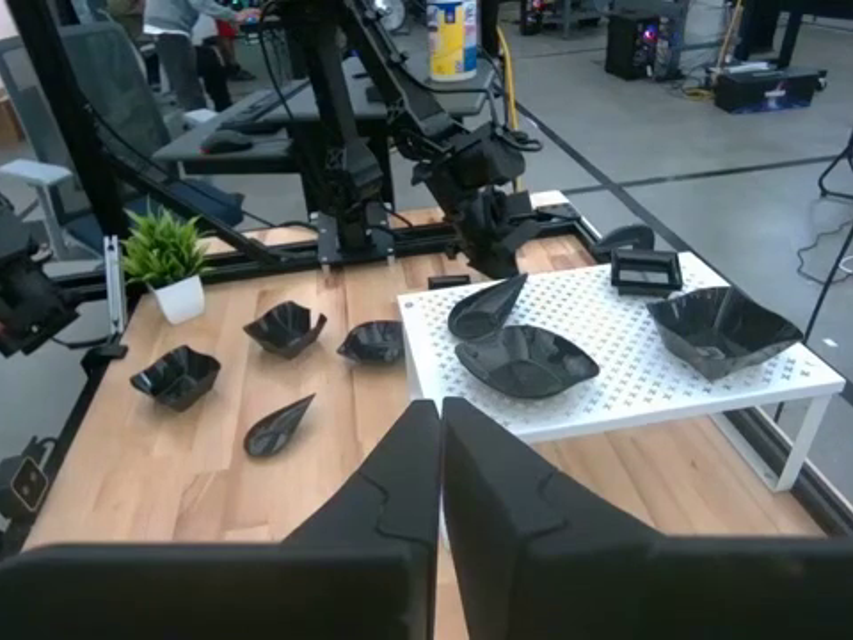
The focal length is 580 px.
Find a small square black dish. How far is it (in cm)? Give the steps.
Location: (724, 335)
Edge pixels: (666, 347), (768, 309)
Size in the image = sqrt((768 - 666)**2 + (347 - 309)**2) = 109 px
Real size ~ 9.3 cm
Distance = focal length * real size / size in the image = 580 * 9.3 / 109 = 49.5 cm
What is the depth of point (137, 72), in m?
2.050
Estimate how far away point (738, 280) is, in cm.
225.9
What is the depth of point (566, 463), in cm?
57.3
